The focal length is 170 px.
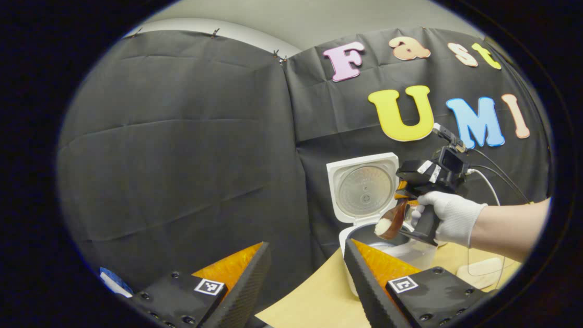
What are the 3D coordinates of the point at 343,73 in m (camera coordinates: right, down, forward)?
(0.307, -0.642, 0.860)

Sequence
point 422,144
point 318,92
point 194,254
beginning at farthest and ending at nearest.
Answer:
point 318,92 → point 422,144 → point 194,254

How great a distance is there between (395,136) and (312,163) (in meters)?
0.529

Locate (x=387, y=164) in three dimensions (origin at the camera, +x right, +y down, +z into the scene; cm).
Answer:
(31.2, -0.2, 47.7)

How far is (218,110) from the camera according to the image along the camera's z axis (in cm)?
71.2

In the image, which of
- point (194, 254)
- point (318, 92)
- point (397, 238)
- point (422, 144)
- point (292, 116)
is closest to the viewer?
point (397, 238)

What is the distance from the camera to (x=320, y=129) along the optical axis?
0.986m

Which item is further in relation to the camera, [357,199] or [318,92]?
[318,92]

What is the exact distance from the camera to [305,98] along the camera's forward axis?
103.2 centimetres

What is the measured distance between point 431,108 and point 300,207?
3.286 feet

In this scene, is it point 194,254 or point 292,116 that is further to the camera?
point 292,116

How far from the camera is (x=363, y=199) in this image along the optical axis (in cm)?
53.8

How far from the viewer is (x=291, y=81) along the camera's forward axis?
1.078 metres

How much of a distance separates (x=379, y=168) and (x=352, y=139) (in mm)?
430

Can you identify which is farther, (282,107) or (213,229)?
(282,107)

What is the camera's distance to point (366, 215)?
21.87 inches

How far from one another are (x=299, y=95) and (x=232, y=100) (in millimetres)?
479

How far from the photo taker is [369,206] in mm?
542

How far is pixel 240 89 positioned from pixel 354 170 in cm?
75.9

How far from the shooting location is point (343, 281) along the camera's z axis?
0.371 m

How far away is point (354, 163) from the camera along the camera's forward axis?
0.486 m

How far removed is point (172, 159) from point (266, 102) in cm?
64.1

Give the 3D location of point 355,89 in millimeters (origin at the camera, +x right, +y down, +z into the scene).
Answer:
(359, -500, 827)
